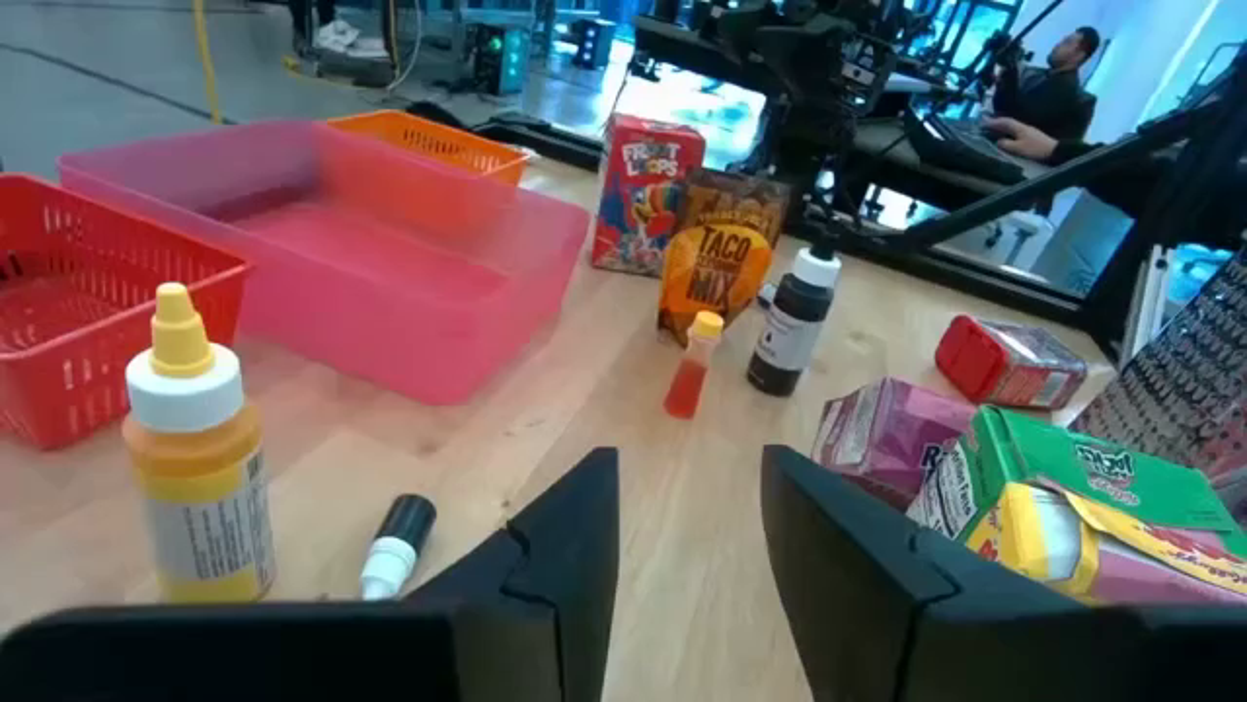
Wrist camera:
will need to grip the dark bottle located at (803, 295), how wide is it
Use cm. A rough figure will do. 3
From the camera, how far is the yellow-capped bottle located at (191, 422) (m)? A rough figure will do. 0.17
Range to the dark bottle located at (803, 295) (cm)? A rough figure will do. 39
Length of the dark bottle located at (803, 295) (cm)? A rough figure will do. 11
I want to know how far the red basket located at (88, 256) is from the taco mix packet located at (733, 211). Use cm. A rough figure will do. 37
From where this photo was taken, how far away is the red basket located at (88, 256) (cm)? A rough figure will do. 33
